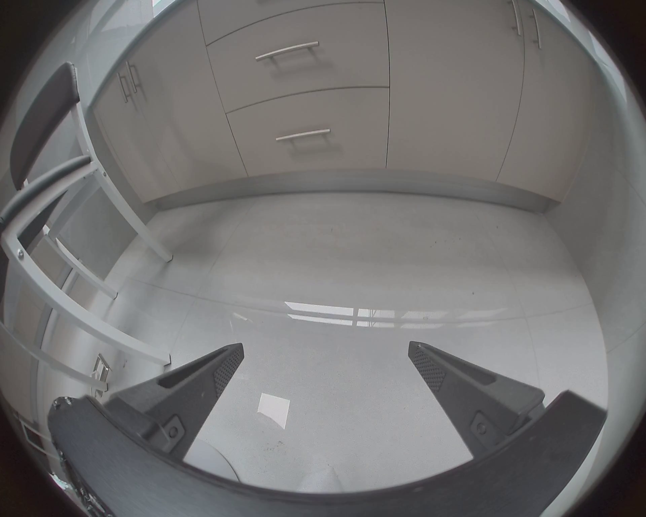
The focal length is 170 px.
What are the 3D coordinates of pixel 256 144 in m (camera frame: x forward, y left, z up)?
(0.445, 0.199, 0.342)

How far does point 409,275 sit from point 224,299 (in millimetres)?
417

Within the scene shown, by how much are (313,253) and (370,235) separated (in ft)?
0.50

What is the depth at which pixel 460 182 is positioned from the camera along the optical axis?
0.45 metres

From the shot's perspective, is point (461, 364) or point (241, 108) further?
point (241, 108)

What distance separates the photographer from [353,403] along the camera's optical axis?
0.715ft

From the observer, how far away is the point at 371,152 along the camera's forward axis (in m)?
0.42

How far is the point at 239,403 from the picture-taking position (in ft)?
0.74

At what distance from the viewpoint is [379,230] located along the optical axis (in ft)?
1.46

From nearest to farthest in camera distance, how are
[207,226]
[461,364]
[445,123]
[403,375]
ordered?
[461,364]
[403,375]
[445,123]
[207,226]

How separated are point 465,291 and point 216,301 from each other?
0.55 meters

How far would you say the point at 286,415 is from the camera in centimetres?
21.3

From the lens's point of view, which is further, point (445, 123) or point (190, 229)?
point (190, 229)

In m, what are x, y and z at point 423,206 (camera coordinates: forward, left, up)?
(0.492, -0.316, 0.168)

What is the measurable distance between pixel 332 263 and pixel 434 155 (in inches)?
15.82

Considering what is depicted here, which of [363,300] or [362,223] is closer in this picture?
[363,300]

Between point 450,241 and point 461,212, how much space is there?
0.551ft

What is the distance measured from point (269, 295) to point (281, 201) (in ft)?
1.21

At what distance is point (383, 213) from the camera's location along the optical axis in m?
0.49

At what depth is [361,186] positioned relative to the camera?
0.56 m

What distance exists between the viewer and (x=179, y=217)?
66.4 centimetres

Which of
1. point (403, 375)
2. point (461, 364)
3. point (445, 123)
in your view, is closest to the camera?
point (461, 364)

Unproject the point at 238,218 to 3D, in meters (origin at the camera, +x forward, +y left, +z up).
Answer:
(0.569, 0.301, 0.145)
